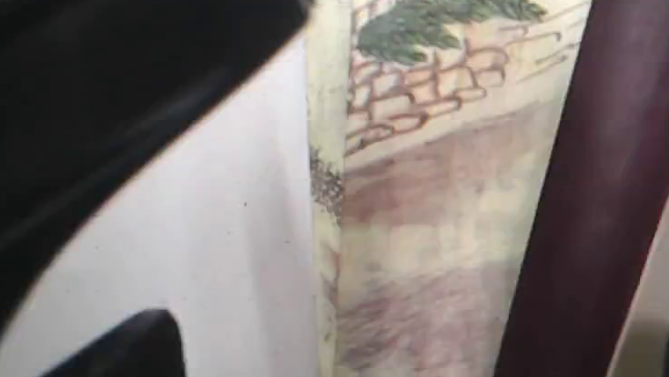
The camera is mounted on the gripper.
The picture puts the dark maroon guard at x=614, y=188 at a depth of 12.6 cm.
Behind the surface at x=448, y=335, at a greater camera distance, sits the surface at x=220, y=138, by 15.5 cm.
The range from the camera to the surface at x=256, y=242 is 25.9 cm.
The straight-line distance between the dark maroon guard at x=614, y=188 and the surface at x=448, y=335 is 3.7 cm.
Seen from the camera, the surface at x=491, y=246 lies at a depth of 13.3 cm.
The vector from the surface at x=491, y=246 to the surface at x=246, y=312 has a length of 14.1 cm.
